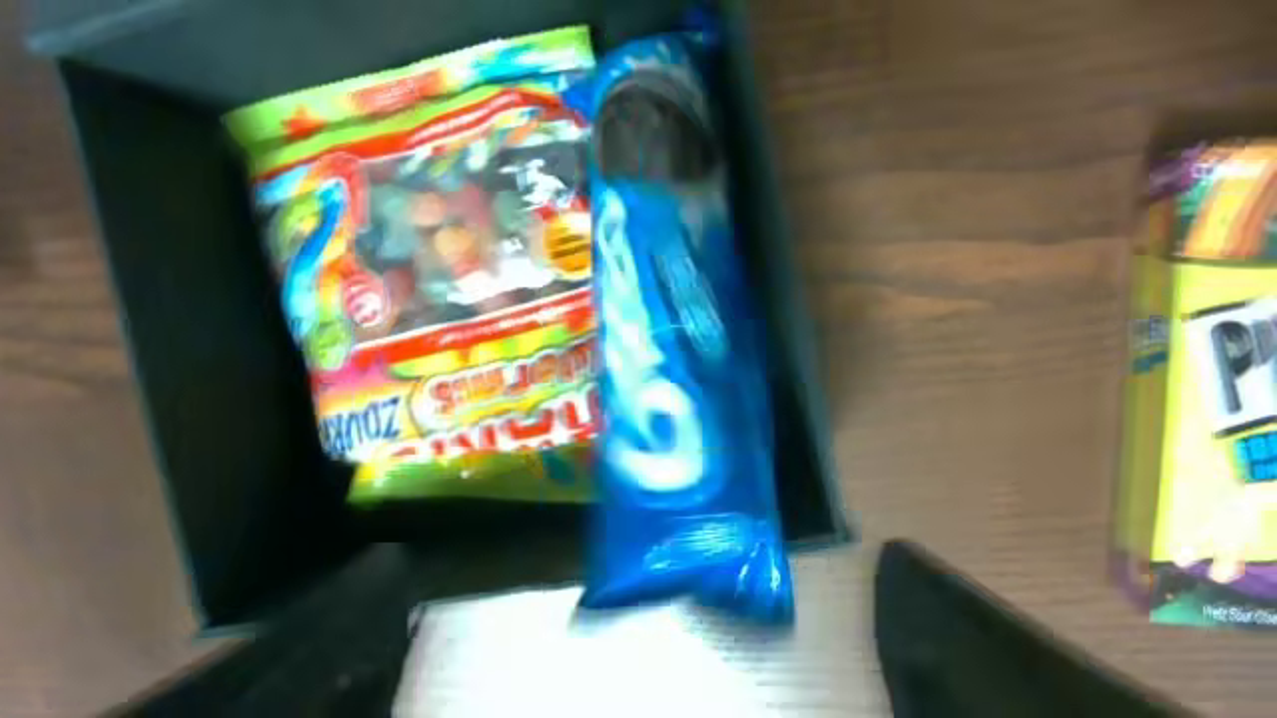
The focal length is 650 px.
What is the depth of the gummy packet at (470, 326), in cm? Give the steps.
Real size ≈ 15.8 cm
Endpoints: (405, 66), (514, 501)
Size in pixels = sqrt((514 - 405)^2 + (501 - 66)^2) = 448 px
Depth = focal length * real size / size in pixels = 650 * 15.8 / 448 = 22.9 cm
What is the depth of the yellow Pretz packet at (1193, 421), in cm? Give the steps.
Real size ≈ 16.4 cm
Endpoints: (1193, 114), (1193, 625)
Size in pixels = 625 - 114 = 511 px
Depth = focal length * real size / size in pixels = 650 * 16.4 / 511 = 20.9 cm
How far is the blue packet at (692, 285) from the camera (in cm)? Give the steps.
Real size ≈ 14.8 cm
Endpoints: (687, 597), (697, 75)
Size in pixels = sqrt((697 - 687)^2 + (597 - 75)^2) = 522 px
Depth = focal length * real size / size in pixels = 650 * 14.8 / 522 = 18.4 cm
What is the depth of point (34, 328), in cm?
28.8
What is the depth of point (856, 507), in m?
0.239
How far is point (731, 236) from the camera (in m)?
0.189
